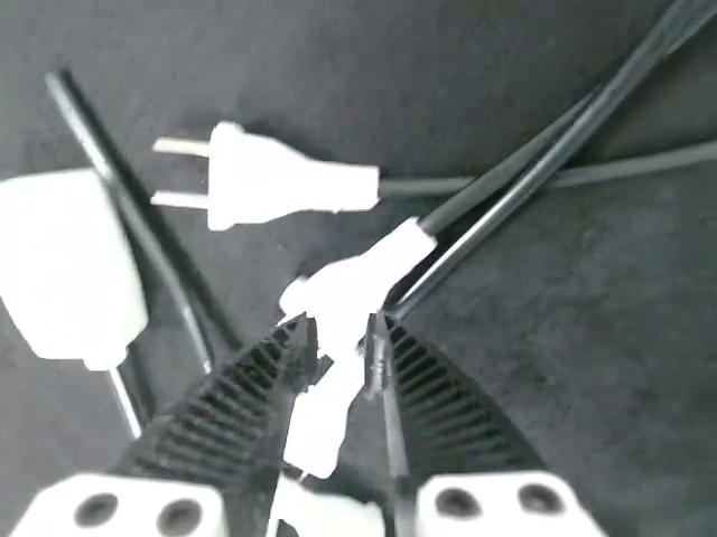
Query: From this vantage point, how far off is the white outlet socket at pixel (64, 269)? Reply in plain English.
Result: 5.3 in from the camera.
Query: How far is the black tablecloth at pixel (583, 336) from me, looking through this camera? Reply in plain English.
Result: Close to 5.1 in.
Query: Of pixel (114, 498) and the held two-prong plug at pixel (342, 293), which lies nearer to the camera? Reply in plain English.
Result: Pixel (114, 498) is the nearer one.
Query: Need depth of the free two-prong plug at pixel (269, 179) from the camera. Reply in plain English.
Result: About 4.8 in from the camera.
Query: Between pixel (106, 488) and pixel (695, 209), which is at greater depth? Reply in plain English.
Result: The more distant is pixel (695, 209).
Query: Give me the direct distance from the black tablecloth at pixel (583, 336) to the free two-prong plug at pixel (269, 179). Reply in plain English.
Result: roughly 3.5 in
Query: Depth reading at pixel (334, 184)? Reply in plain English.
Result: About 4.8 in.
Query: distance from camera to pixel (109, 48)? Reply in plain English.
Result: 4.9 in or so.
